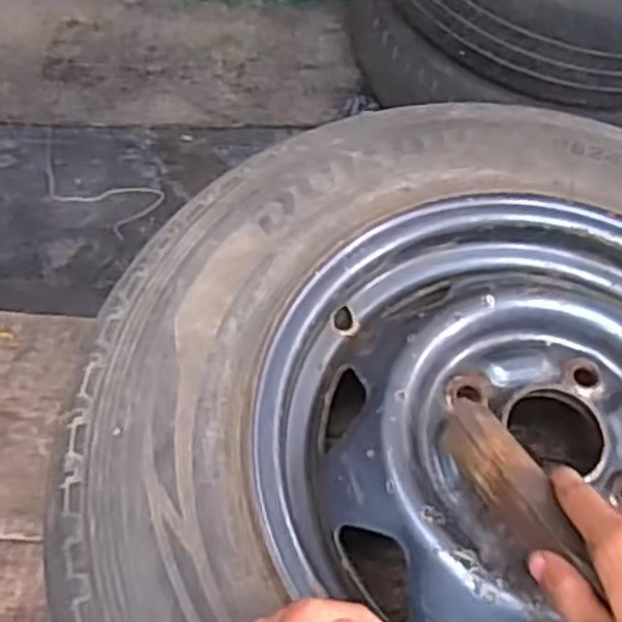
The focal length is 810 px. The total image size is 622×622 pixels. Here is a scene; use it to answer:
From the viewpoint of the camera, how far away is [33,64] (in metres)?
1.242

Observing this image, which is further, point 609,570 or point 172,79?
point 172,79

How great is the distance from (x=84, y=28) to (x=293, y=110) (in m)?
0.356

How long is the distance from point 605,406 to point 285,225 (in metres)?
0.237

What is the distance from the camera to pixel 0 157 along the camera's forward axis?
116.5 centimetres

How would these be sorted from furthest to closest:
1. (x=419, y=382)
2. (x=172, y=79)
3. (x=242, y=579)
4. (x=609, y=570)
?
1. (x=172, y=79)
2. (x=419, y=382)
3. (x=242, y=579)
4. (x=609, y=570)

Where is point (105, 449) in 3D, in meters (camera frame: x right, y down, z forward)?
(-0.103, 0.069, 0.444)

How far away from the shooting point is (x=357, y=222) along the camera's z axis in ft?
1.807

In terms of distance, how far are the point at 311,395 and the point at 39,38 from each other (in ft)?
3.187

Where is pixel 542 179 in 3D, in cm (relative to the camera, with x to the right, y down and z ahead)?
(16.9, -9.7, 56.5)

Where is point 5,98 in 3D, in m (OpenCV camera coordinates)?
(-0.434, -0.312, 1.212)

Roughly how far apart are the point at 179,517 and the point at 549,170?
34.3 cm

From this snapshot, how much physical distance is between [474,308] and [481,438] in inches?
4.37

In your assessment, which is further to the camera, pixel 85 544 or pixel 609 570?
pixel 85 544

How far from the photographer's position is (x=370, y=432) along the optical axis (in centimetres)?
47.6

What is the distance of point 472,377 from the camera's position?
0.513m

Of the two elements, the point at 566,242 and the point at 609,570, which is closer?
the point at 609,570

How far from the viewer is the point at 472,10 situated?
0.911 meters

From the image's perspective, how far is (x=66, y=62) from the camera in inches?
49.19

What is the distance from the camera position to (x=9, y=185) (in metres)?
1.148

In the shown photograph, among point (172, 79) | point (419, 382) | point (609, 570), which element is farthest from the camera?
point (172, 79)

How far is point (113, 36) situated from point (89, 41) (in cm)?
3.4

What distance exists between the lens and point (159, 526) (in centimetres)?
42.0
